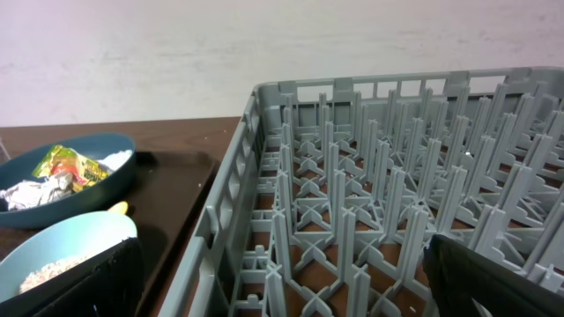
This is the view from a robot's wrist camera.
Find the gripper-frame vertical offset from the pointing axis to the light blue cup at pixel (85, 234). Down by 127 mm.
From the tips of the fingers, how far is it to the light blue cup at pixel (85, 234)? 292 mm.
